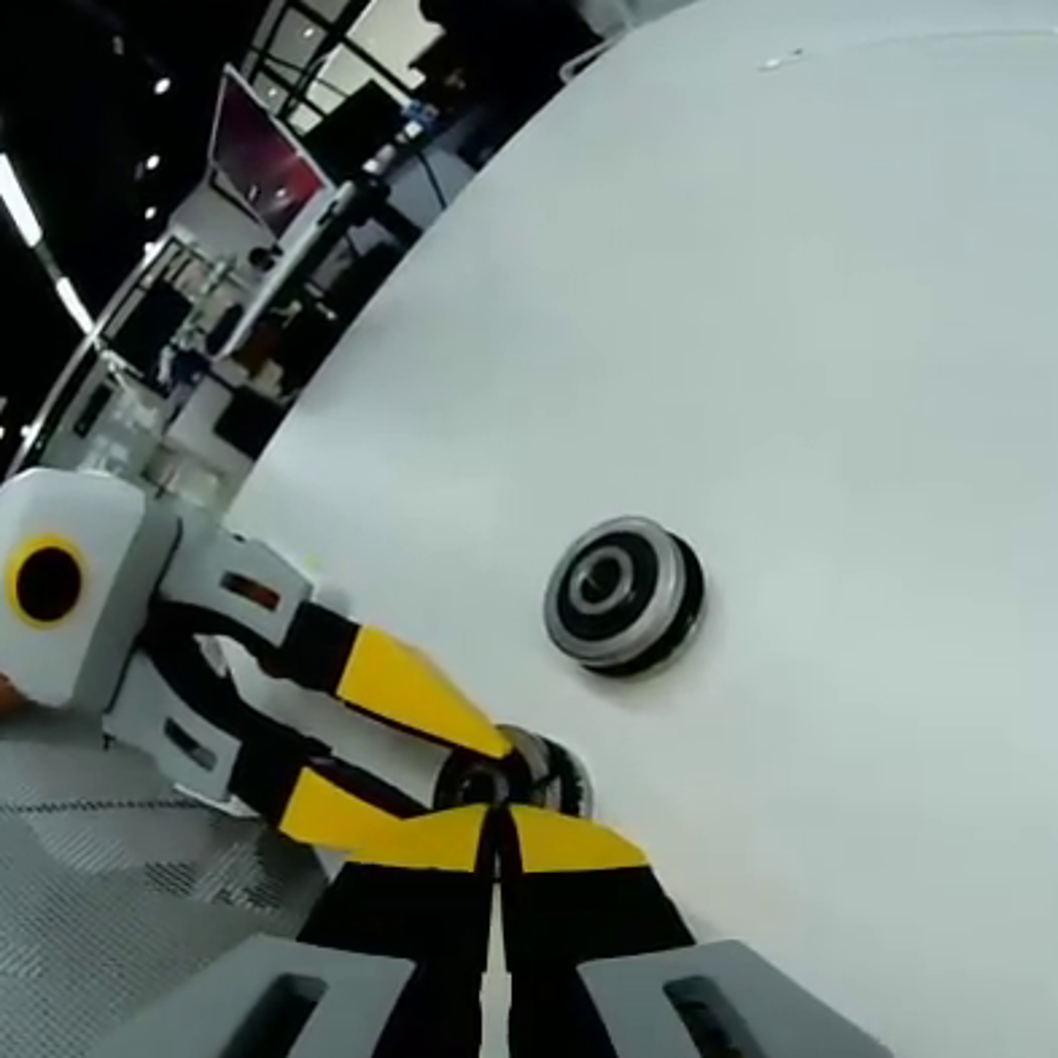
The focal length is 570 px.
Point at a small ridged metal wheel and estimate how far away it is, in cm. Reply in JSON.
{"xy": [625, 598], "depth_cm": 14.1}
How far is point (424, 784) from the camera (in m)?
0.178
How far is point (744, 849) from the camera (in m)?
0.103
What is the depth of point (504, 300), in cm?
34.9
